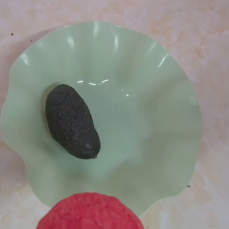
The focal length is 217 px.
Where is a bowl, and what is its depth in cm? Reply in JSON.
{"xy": [169, 108], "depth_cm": 27.6}
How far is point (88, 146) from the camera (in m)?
0.245
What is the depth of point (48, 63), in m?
0.270
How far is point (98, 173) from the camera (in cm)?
27.4
